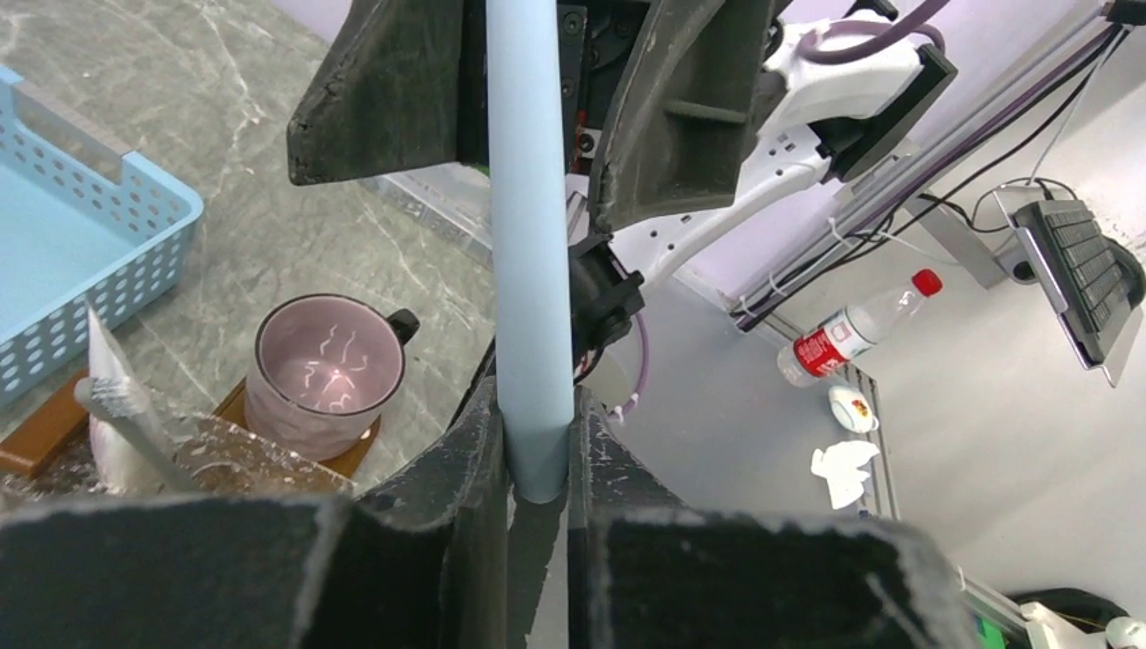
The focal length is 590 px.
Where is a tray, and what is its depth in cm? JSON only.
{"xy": [102, 212], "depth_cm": 43.5}
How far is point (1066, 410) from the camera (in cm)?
96.3
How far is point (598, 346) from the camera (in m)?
0.521
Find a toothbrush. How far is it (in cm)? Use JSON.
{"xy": [108, 399], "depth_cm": 21.0}
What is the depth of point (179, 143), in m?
0.526
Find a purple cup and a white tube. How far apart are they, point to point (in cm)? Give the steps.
Purple cup: pixel (327, 368), depth ≈ 43.6 cm
White tube: pixel (527, 148), depth ≈ 10.8 cm
Gap in the image plane ≈ 18.6 cm
Depth gap = 43.6 - 10.8 = 32.8 cm
Total distance = sqrt(gap in the image plane^2 + depth gap^2) = sqrt(18.6^2 + 32.8^2) = 37.7 cm
